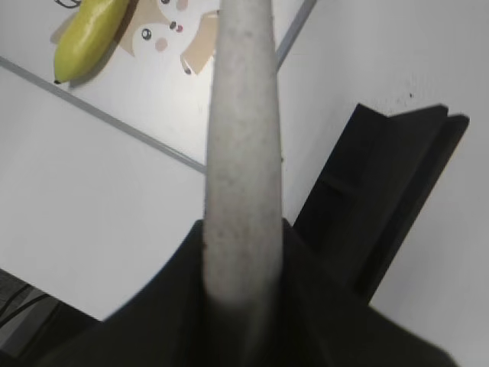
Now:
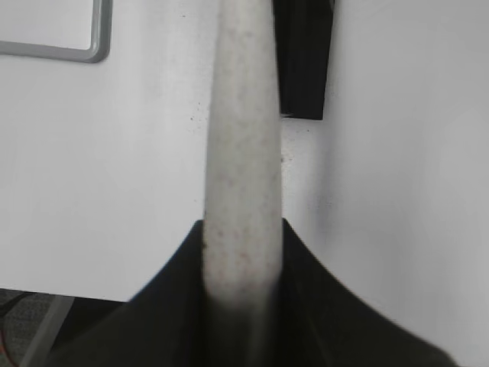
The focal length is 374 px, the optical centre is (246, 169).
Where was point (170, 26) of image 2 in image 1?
hidden
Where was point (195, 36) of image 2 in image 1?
[289, 188]
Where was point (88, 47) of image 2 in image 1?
hidden
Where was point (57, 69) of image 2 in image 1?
[181, 170]
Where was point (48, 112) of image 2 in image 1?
[161, 196]
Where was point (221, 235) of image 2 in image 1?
moved
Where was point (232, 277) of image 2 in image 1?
moved
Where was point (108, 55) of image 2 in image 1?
hidden
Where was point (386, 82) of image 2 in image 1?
[412, 276]
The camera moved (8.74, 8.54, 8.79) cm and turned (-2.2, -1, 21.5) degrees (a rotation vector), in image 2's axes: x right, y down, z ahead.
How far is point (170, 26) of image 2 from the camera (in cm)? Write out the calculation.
In image 1: hidden, so can't triangulate
Estimated depth ≈ 28.0 cm
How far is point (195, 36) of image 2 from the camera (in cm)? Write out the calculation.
In image 1: (289, 188)
Lens distortion: small
Without the rotation = (289, 188) rotated by (2.2, 1, -21.5) degrees = (297, 156)
Parallax in y = 156 − 36 = 120 px
Pixels from centre = 156 − 169 = -13 px
Depth = (focal length × move down − pixels from centre × move ahead) ÷ parallax = (374 × 8.54 − (-13) × 8.79) ÷ 120 = (3193.96 − (-114.27)) ÷ 120 = 3308.23 ÷ 120 = 27.6 cm
